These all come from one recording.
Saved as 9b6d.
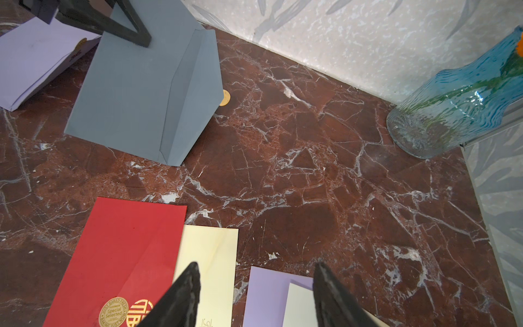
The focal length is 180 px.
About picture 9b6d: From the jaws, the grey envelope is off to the left as seen in the photo.
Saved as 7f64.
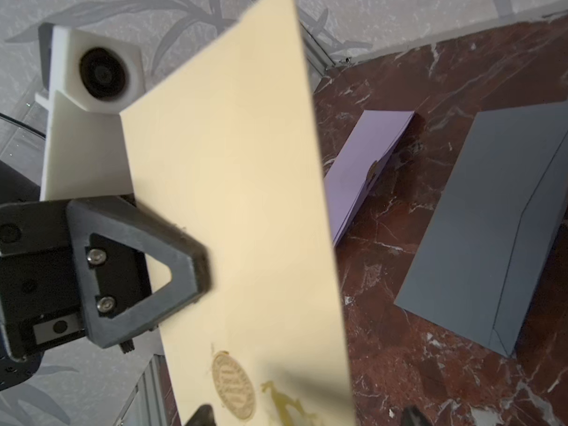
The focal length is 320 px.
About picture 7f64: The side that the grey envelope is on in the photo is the right.
